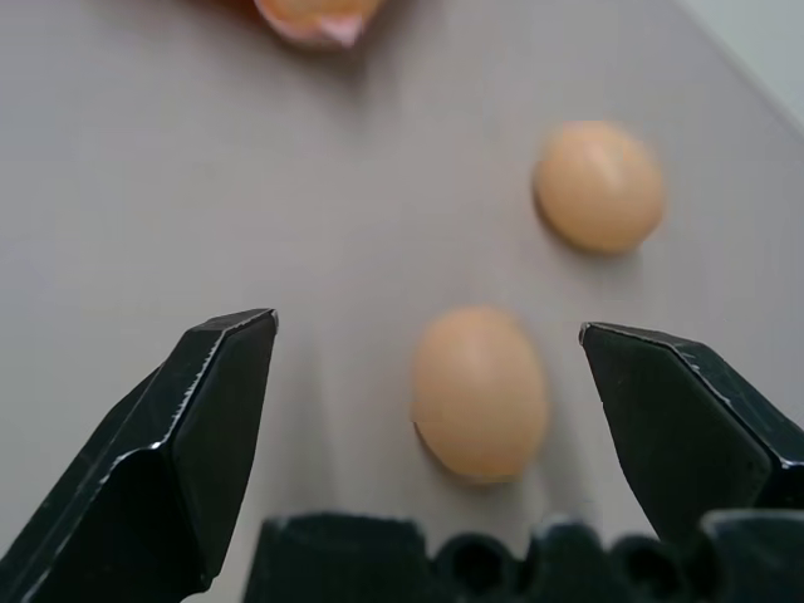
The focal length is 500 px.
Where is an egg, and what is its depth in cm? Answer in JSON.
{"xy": [598, 182], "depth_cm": 16.2}
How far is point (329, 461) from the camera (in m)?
0.127
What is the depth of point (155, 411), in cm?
6.1
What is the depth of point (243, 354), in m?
0.078
